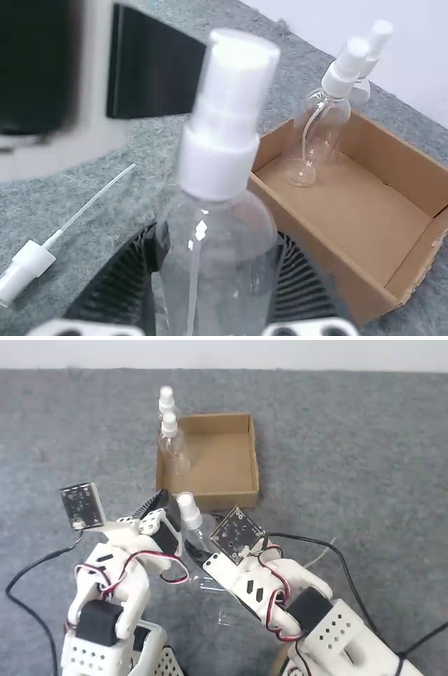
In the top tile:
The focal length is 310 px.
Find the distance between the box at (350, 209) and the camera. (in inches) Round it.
12 in
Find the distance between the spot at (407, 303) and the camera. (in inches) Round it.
10 in
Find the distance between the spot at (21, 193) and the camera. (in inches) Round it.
10 in
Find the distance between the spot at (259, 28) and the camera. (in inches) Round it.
20 in
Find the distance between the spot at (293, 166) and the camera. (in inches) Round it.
13 in
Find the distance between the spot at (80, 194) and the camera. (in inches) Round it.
11 in
